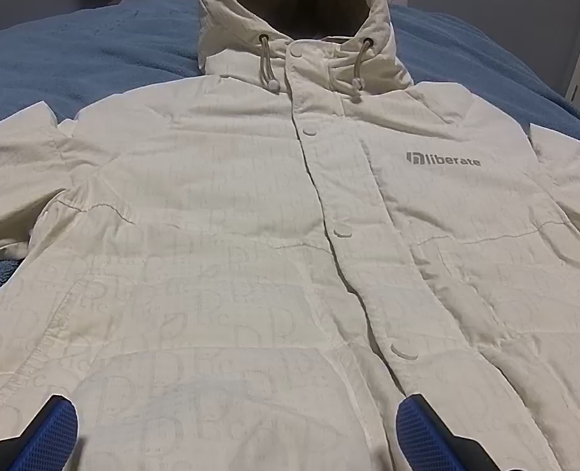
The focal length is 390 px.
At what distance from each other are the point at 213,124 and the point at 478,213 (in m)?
0.275

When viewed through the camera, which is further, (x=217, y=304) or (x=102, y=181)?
(x=102, y=181)

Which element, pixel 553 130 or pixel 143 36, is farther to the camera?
pixel 143 36

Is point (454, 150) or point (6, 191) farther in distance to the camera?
point (454, 150)

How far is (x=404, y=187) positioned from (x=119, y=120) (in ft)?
0.969

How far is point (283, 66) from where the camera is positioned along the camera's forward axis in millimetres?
440

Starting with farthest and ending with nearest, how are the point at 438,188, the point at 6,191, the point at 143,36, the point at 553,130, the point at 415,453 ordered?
the point at 143,36 > the point at 553,130 > the point at 438,188 > the point at 6,191 > the point at 415,453

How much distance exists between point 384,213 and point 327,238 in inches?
2.39

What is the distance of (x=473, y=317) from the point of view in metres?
0.215

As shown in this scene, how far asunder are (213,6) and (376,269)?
39.6 centimetres

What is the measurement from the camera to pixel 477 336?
0.203 metres

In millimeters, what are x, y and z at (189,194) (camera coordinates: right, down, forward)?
(-81, -35, 313)

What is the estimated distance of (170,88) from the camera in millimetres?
433

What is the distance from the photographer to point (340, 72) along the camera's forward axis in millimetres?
439

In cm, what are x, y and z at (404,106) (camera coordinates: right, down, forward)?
(14.0, -15.8, 44.4)

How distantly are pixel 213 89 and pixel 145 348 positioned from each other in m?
0.335

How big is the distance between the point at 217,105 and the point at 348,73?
0.524 ft

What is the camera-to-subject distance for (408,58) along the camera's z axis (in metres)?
0.606

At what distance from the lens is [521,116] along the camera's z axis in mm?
504

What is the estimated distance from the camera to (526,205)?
1.159 feet

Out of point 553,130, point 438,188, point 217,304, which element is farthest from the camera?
point 553,130

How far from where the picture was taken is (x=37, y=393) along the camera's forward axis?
132 millimetres

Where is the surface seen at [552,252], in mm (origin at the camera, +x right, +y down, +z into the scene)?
(251, 6, 312)
